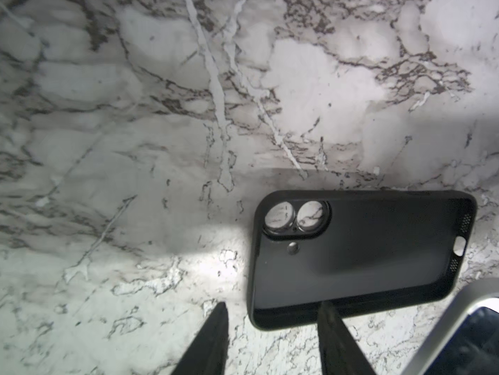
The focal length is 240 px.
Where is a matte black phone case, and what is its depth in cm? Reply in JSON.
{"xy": [377, 260], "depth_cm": 15.1}
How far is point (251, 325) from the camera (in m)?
0.136
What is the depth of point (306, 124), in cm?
11.7
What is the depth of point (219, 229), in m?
0.117
